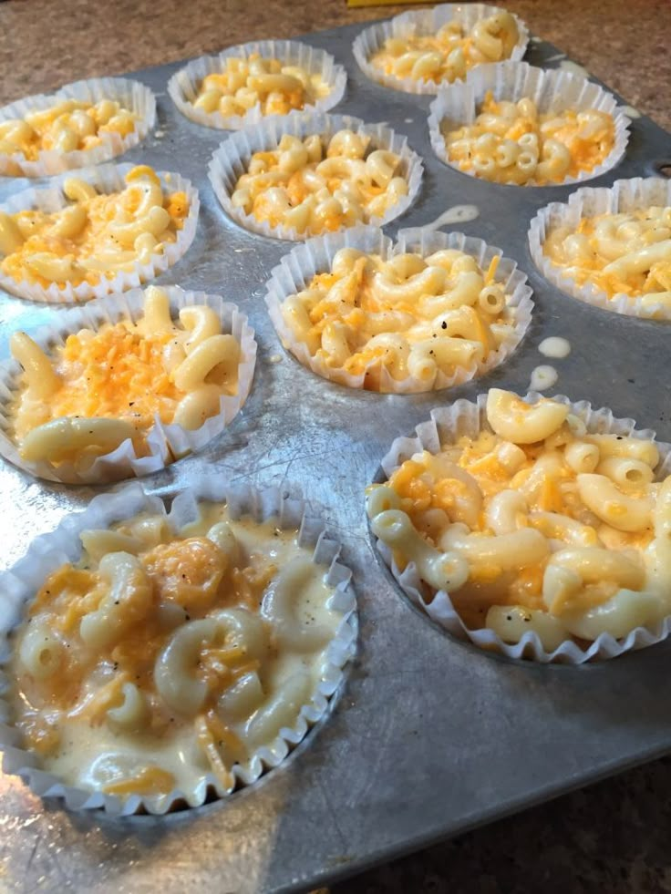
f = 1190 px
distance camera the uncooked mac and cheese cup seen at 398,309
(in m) Looks like 0.300 m.
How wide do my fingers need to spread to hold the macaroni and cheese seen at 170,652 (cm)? 6.7 cm or so.
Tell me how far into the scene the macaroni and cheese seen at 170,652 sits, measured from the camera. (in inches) I'd say 9.0 in.
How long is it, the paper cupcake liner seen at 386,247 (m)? My estimate is 0.070 m.
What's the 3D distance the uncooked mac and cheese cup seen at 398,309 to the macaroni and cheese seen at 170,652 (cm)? Around 11.4 cm, point to point.
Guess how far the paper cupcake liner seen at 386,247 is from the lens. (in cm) It's 31.9 cm away.
